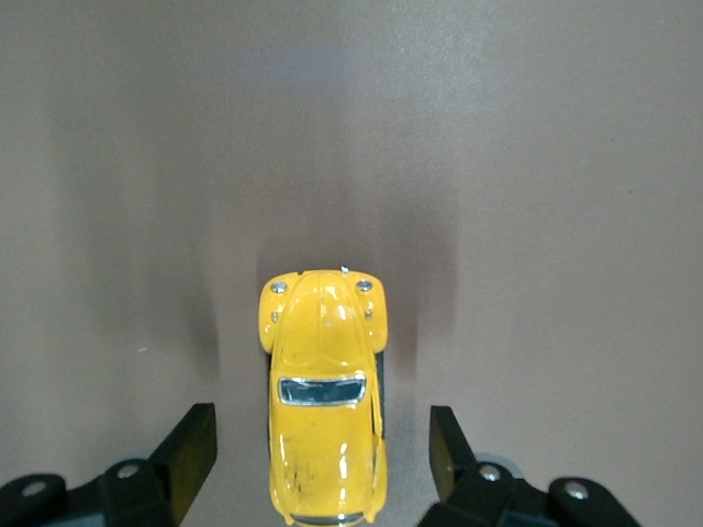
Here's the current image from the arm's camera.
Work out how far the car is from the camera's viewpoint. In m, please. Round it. 0.14
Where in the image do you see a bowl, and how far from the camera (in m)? not in this picture
